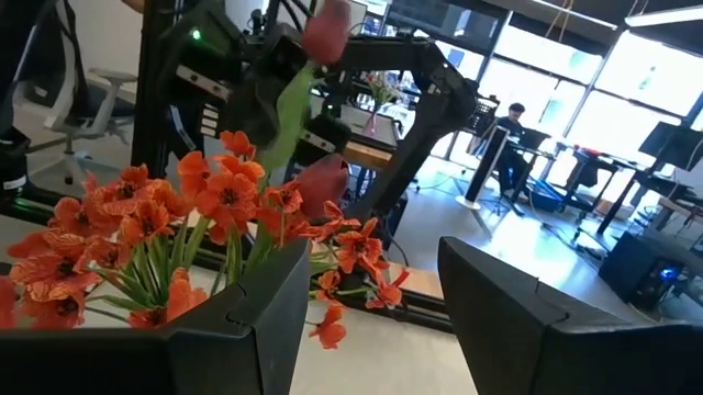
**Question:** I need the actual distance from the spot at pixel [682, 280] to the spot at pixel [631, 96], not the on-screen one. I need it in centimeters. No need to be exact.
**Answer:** 244 centimeters

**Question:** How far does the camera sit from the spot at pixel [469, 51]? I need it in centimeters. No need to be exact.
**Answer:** 432 centimeters

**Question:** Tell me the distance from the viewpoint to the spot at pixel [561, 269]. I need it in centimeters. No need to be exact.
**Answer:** 308 centimeters

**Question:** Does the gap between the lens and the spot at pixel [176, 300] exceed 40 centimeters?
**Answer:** nope

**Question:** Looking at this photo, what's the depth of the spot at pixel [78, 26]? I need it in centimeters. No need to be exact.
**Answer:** 171 centimeters

